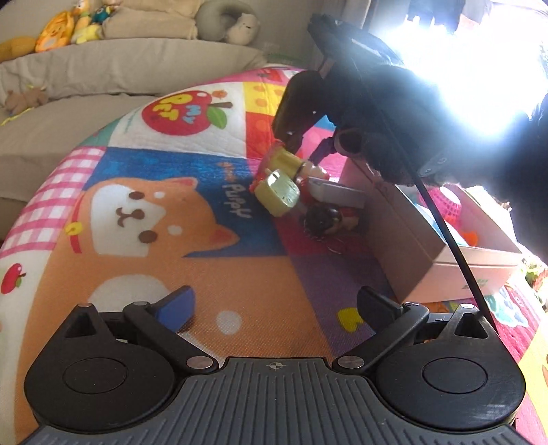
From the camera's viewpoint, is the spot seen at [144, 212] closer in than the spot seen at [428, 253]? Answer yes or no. no
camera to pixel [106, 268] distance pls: 15.3 cm
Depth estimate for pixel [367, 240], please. 25.3 cm
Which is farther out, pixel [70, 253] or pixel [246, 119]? pixel [246, 119]
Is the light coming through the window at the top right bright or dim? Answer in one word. Bright
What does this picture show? A black gripper reaches over a colourful cartoon-patterned surface with a cluster of small items and a bin or box of things on it, beside a beige sofa.
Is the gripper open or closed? It looks open.
